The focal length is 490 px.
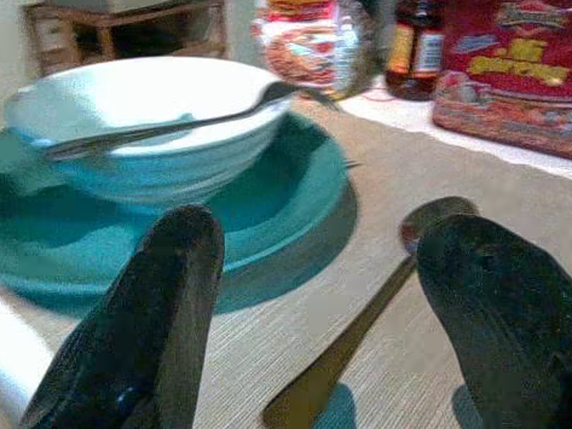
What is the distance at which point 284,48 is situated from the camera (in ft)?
1.579

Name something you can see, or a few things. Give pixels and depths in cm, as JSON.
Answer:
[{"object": "spoon", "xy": [356, 337], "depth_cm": 22.4}]

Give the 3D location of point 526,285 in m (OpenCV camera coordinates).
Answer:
(0.035, 0.010, 0.071)

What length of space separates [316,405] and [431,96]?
38.6 cm

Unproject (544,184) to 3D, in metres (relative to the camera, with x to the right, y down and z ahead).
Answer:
(0.185, -0.022, 0.347)

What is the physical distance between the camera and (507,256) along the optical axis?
0.253ft

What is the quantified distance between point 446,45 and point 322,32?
12.3cm

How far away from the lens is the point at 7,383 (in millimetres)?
211

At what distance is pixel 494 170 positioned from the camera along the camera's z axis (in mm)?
364

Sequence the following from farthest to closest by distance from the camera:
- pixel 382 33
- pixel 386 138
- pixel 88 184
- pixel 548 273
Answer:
1. pixel 382 33
2. pixel 386 138
3. pixel 88 184
4. pixel 548 273

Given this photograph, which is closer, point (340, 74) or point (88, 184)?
point (88, 184)

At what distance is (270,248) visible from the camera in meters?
0.225

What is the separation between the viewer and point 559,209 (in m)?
0.318

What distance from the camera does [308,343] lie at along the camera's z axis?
223 millimetres

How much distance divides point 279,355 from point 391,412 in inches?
2.03

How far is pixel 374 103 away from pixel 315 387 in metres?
0.357

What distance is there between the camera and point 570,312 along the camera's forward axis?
0.214ft

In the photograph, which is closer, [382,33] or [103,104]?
[103,104]
